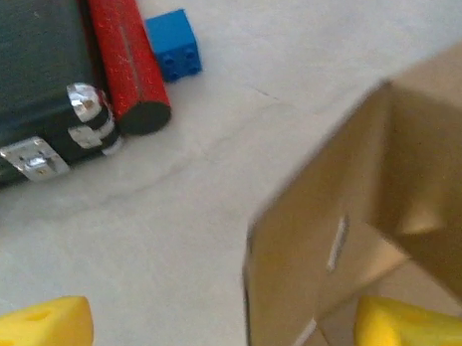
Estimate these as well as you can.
Question: Using camera axes x right, y down, z forward, what displacement in centimetres would take the gripper's fingertips to the red glitter roll?
Answer: (-5.2, -7.9, 16.0)

